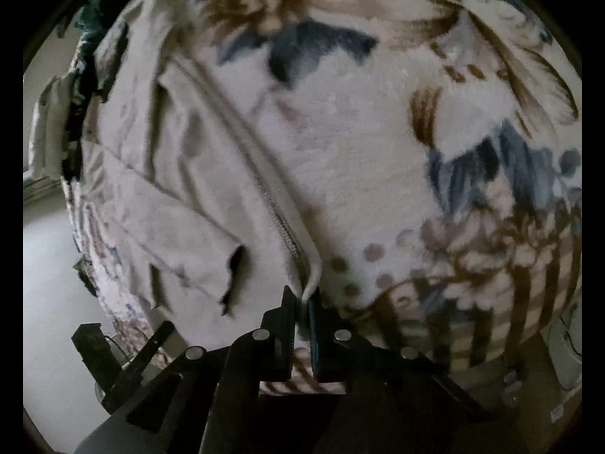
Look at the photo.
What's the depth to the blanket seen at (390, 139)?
roughly 90 millimetres
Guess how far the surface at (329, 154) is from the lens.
roughly 103 millimetres
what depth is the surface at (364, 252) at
roughly 112 millimetres
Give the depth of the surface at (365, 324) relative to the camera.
roughly 126 millimetres
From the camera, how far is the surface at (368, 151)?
roughly 95 millimetres
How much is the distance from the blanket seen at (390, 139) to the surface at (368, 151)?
roughly 13 millimetres
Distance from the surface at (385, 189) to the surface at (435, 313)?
roughly 79 millimetres
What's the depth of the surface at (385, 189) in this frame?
roughly 98 millimetres
